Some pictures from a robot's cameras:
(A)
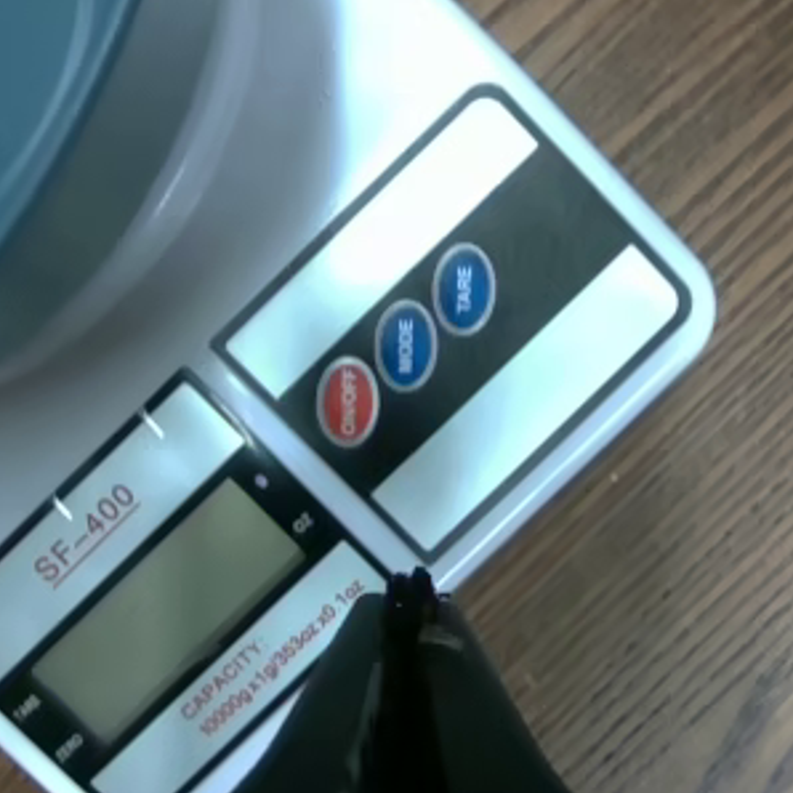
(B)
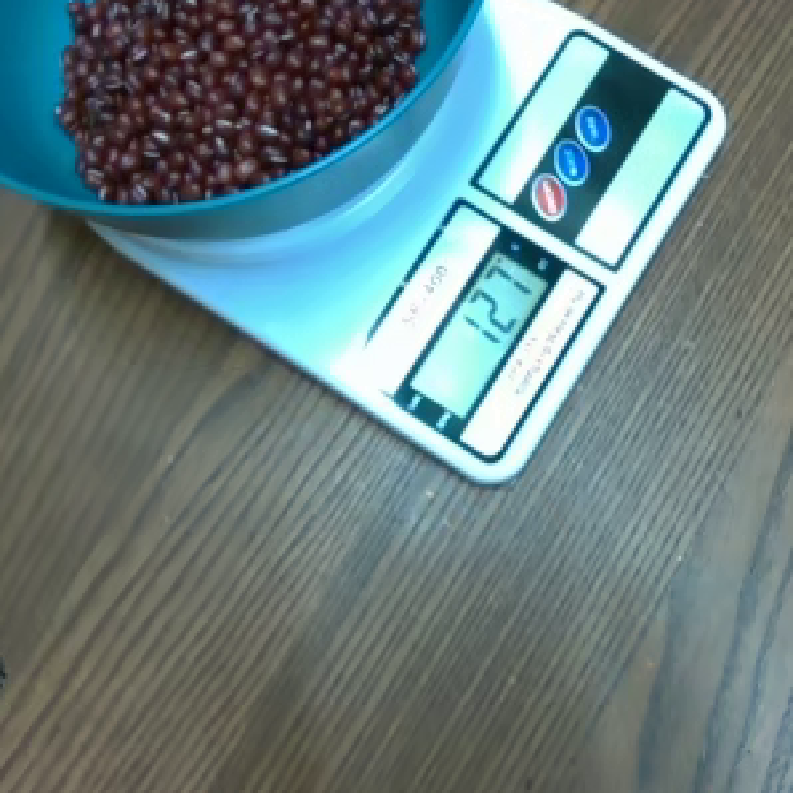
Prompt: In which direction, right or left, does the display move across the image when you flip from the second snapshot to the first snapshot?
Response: left

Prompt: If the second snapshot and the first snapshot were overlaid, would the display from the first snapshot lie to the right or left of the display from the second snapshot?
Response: left

